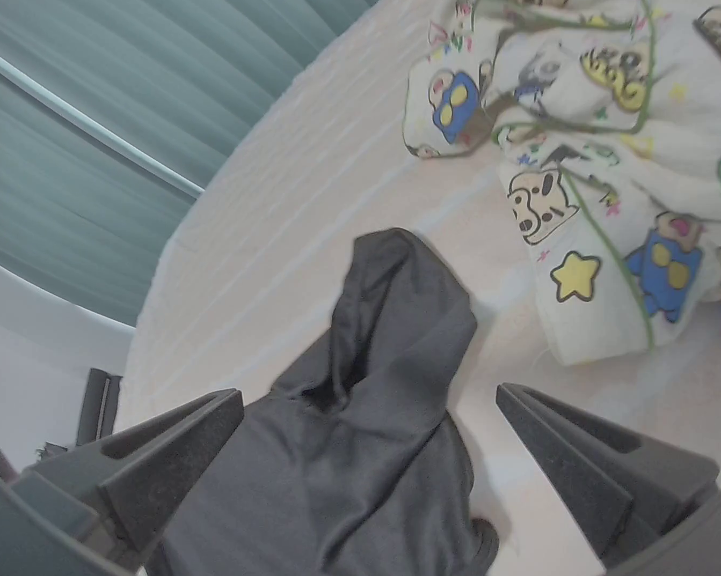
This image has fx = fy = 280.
In terms of depth, which comes first from the camera: the surface at 203,246 or the surface at 139,310?
The surface at 203,246
Depth-wise, which is further back, the surface at 406,354 or the surface at 209,446?
The surface at 406,354
what is distance of the surface at 394,128 to the camera
267 millimetres
How far do you reckon the surface at 391,404 is from the surface at 312,123?
489 millimetres
Let me check the distance from the surface at 406,354 to the surface at 209,446.
104 millimetres
